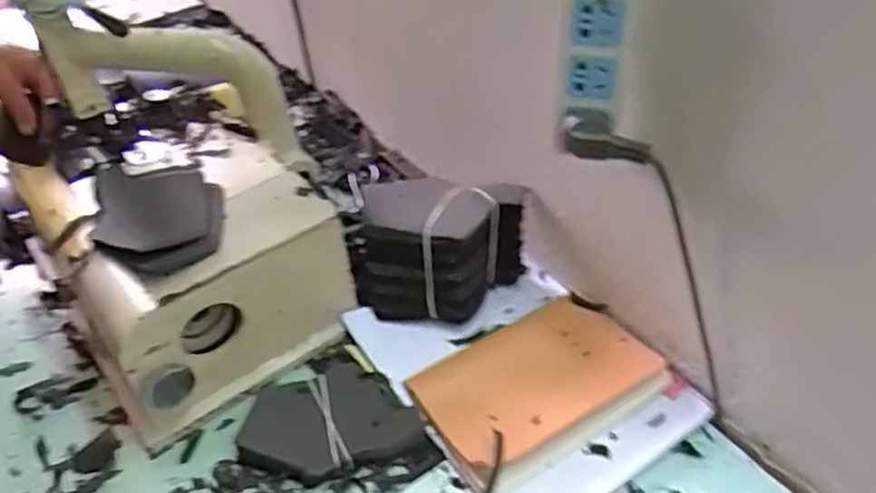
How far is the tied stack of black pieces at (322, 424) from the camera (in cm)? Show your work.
Endpoints: (239, 461), (416, 411)
Actual span ≈ 16.6 cm
Span in the image = sqrt((416 - 239)^2 + (461 - 411)^2) = 184 px
Focal length ≈ 700 px
Distance from the camera = focal length * actual span / span in the image = 700 * 16.6 / 184 = 63.2 cm
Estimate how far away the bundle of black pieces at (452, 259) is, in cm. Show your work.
Endpoints: (357, 267), (524, 267)
Actual span ≈ 17.0 cm
Span in the image = 524 - 357 = 167 px
Distance from the camera = focal length * actual span / span in the image = 700 * 17.0 / 167 = 71.3 cm
